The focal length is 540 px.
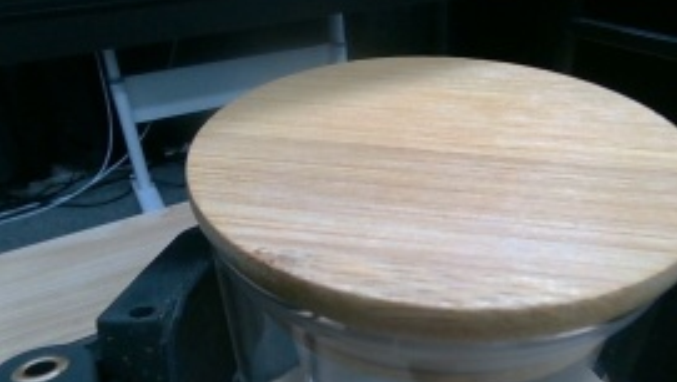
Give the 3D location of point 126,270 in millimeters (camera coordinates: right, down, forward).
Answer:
(-147, 56, 381)

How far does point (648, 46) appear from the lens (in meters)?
0.322

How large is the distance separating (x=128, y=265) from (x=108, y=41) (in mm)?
202

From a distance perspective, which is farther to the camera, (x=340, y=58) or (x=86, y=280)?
(x=340, y=58)

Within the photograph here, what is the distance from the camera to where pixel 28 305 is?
35.3 cm

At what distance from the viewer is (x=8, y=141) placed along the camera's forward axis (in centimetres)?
187.9

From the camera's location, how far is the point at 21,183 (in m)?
1.948

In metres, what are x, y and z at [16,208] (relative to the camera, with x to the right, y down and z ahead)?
(-1.055, 0.060, 1.828)

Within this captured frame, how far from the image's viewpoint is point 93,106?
197.1 centimetres

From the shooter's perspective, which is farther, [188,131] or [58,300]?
[188,131]

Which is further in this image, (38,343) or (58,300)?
(58,300)

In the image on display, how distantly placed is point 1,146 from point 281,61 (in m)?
0.976

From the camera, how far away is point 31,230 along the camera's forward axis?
1721mm

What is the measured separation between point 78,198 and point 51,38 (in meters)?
1.855

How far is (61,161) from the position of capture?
1986 mm

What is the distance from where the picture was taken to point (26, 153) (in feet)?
6.312
